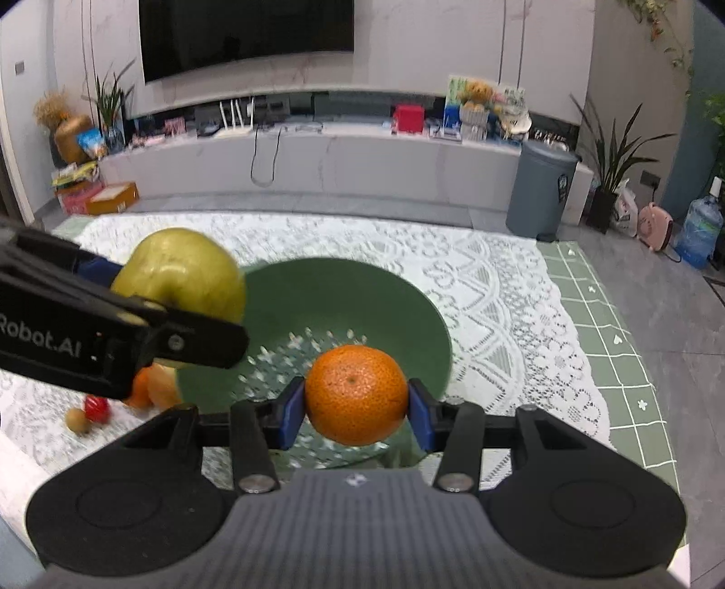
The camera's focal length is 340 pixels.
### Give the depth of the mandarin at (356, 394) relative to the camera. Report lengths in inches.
4.8

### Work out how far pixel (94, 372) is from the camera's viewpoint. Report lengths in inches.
2.4

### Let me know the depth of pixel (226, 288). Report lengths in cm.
13.2

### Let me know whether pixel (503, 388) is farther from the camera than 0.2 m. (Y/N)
Y

